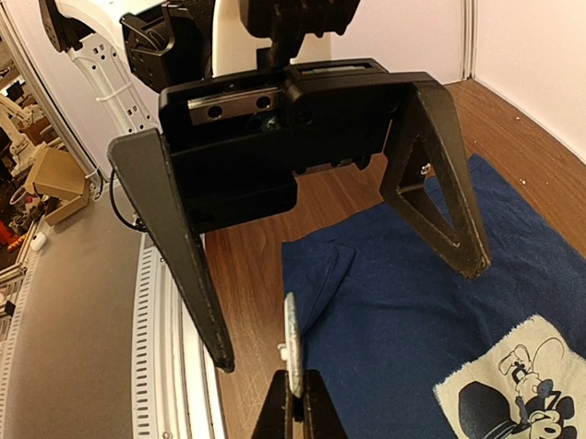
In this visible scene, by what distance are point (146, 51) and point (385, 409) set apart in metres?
0.38

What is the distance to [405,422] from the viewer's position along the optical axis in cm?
25.6

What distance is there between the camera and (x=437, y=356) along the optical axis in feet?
0.96

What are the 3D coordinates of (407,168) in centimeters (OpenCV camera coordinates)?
(5.4, -2.4, 13.9)

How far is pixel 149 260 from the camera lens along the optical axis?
485 millimetres

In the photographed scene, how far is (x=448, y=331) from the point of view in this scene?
308mm

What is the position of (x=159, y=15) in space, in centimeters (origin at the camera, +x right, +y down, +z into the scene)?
(-10.5, -15.8, 19.2)

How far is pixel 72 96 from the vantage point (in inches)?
21.17

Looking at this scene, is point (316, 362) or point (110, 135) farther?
point (110, 135)

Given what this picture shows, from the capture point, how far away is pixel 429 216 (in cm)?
13.2

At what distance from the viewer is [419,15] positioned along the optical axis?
585 mm

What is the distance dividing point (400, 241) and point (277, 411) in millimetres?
367

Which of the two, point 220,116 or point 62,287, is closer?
point 220,116

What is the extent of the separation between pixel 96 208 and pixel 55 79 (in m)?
0.32

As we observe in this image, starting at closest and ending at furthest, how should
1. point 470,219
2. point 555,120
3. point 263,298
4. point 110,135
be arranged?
point 470,219, point 263,298, point 555,120, point 110,135

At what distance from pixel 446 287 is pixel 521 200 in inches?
8.16

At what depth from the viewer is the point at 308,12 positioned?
0.262 feet

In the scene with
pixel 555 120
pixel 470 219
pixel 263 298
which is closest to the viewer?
pixel 470 219

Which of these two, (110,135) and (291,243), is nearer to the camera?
(291,243)

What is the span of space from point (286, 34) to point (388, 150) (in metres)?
0.08

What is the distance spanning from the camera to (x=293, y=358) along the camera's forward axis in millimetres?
83

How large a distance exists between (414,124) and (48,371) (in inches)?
23.78

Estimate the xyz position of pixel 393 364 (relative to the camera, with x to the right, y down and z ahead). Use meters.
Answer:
(0.108, 0.157, 0.302)
